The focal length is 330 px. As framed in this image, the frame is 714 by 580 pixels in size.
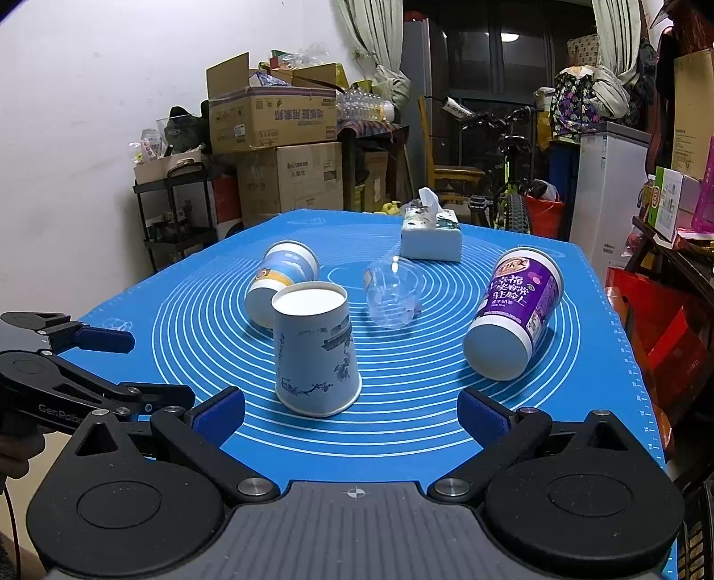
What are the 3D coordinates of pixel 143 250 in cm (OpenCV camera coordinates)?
(-93.9, -27.9, 123.7)

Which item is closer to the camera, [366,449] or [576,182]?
[366,449]

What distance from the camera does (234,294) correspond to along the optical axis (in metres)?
0.398

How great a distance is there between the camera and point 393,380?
0.835 ft

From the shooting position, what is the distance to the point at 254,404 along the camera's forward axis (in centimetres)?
23.4

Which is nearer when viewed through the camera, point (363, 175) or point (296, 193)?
point (296, 193)

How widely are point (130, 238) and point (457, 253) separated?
134.7 cm

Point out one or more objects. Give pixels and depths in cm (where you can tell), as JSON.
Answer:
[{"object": "clear plastic cup", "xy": [391, 295]}, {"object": "tissue box", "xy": [431, 234], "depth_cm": 45.1}, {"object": "purple cup", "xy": [516, 310], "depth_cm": 22.9}, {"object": "blue mat", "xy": [446, 428], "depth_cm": 20.8}, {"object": "blue-and-orange cup", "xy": [279, 279]}]

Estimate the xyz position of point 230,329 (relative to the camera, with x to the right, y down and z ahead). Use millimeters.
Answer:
(-131, 16, 327)

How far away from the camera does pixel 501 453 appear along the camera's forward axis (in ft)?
0.222

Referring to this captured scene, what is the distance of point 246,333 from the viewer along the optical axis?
321mm

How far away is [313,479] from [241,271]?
1.168ft

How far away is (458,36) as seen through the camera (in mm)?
2134

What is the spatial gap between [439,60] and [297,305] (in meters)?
2.876

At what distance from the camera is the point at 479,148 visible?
2683mm

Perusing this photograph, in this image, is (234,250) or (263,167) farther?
(263,167)

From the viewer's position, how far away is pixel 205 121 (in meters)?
1.046

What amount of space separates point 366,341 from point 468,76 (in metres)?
3.067
